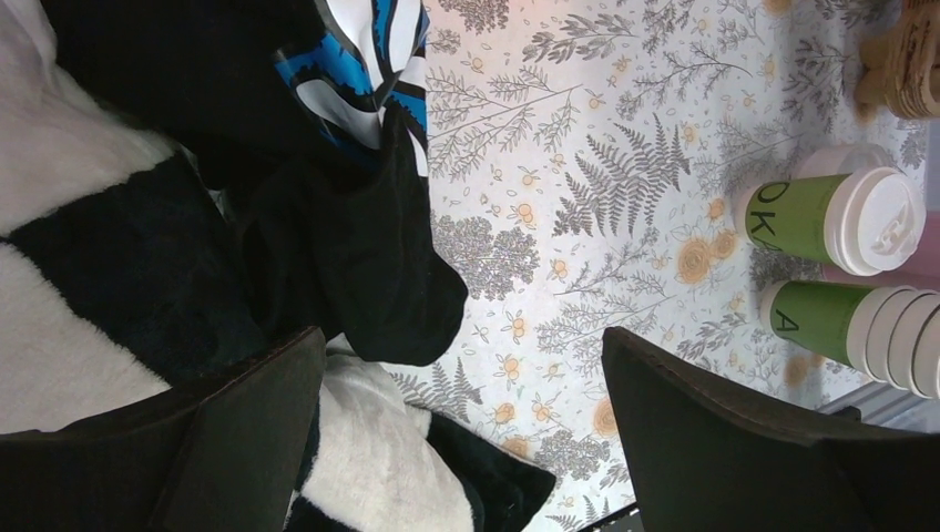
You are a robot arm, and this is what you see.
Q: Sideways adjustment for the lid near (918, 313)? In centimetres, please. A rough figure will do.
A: 36 centimetres to the right
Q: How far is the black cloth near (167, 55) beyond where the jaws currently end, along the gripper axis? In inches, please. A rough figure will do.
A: approx. 5 inches
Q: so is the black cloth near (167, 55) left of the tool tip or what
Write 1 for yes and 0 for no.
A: 1
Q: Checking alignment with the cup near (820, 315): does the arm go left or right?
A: right
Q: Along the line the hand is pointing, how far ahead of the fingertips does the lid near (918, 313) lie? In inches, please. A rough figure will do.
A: approx. 5 inches
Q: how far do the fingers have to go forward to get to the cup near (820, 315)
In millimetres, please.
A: approx. 175 millimetres
